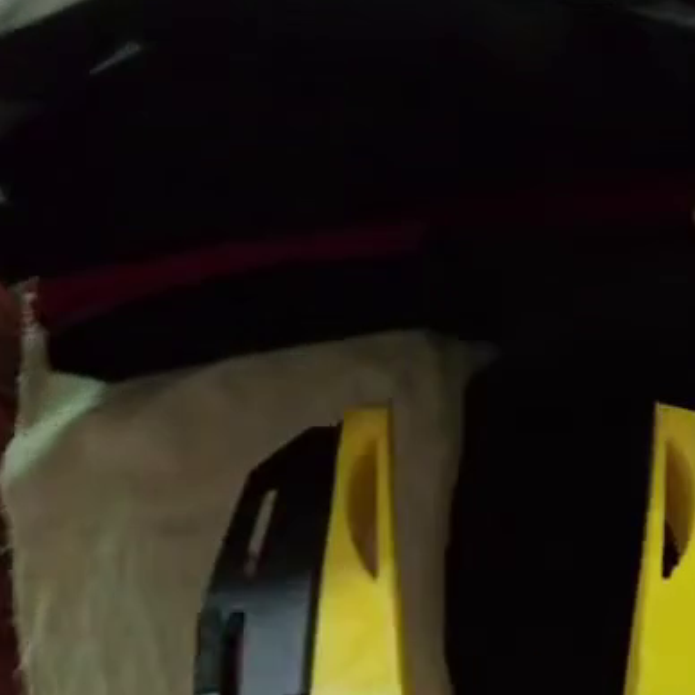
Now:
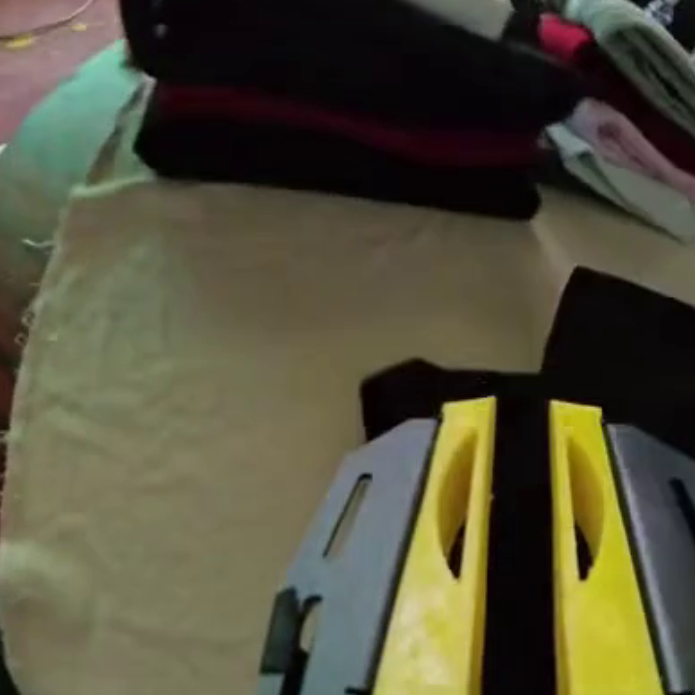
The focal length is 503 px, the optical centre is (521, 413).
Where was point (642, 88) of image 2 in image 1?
out of view
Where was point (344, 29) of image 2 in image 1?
[282, 80]
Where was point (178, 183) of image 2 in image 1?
[141, 383]
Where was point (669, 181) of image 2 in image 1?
out of view
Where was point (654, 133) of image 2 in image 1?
out of view
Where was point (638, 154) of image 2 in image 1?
out of view
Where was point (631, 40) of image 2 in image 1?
out of view
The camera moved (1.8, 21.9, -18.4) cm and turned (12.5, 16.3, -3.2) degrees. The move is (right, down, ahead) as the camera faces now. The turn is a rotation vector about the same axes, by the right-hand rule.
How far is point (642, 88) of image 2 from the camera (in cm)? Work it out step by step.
In image 1: out of view, so can't triangulate
Estimated depth: about 60.2 cm
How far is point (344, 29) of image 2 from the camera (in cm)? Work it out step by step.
In image 1: (282, 80)
Lens distortion: too large to triangulate
Estimated depth: about 33.3 cm
